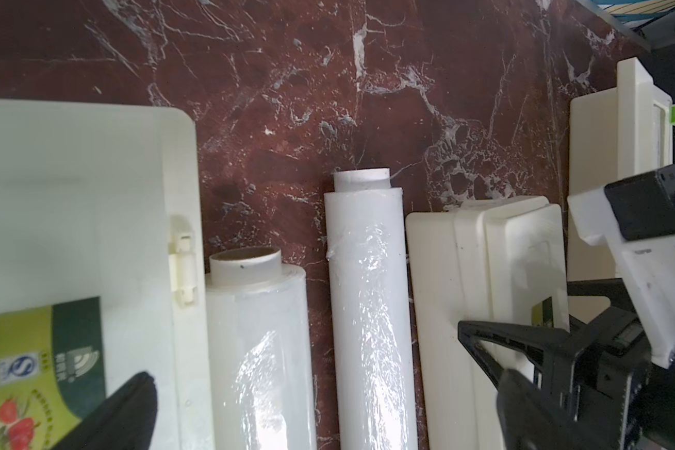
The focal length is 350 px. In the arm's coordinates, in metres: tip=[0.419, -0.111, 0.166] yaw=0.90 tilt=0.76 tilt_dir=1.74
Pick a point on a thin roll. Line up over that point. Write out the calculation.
Thin roll: pixel (373, 310)
Going straight down, the gripper lands at: (232, 312)
Gap right in the image ≈ 0.092 m
Gap up in the image ≈ -0.013 m
Image right, in the arm's axes = (cos(yaw), sin(yaw)) = (cos(0.90), sin(0.90)) = (0.622, 0.783)
Image up, in the arm's axes = (-sin(yaw), cos(yaw)) = (-0.783, 0.622)
Move = gap right × image right + gap up × image up = 0.092 × (0.622, 0.783) + (-0.013) × (-0.783, 0.622) = (0.067, 0.064) m
Goal = tip + move = (0.419, -0.111) + (0.067, 0.064) = (0.486, -0.047) m
Length of the move = √(0.067² + 0.064²) = 0.093 m
Lined up to begin with (within 0.02 m)? 0.093 ≥ 0.02, so no
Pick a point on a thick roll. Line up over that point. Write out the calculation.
Thick roll: pixel (260, 362)
Going straight down, the gripper lands at: (232, 312)
Gap right in the image ≈ 0.014 m
Gap up in the image ≈ -0.024 m
Image right, in the arm's axes = (cos(yaw), sin(yaw)) = (cos(0.90), sin(0.90)) = (0.622, 0.783)
Image up, in the arm's axes = (-sin(yaw), cos(yaw)) = (-0.783, 0.622)
Move = gap right × image right + gap up × image up = 0.014 × (0.622, 0.783) + (-0.024) × (-0.783, 0.622) = (0.028, -0.004) m
Goal = tip + move = (0.419, -0.111) + (0.028, -0.004) = (0.447, -0.115) m
Length of the move = √(0.028² + (-0.004)²) = 0.028 m
Lined up to begin with (within 0.02 m)? 0.028 ≥ 0.02, so no
